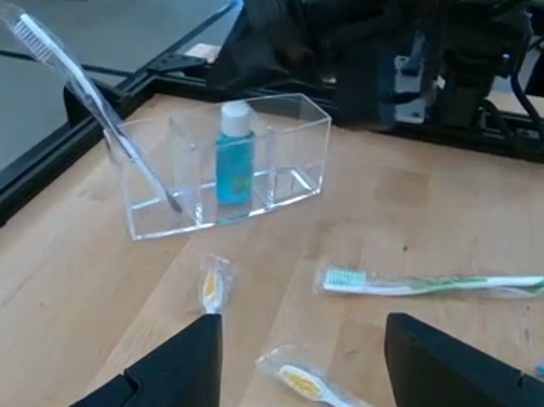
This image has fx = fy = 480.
[request] If the white toothbrush @ x=77, y=79 were removed, would the number of items to the left of the gripper, from the camera's view, go down?
[reply] yes
[request] If someone meant to list the white toothbrush @ x=77, y=79 and the blue white-capped tube @ x=234, y=153 from left to right but mistakenly went right to left, which would they name first, the white toothbrush @ x=77, y=79 or the blue white-capped tube @ x=234, y=153?
[reply] the blue white-capped tube
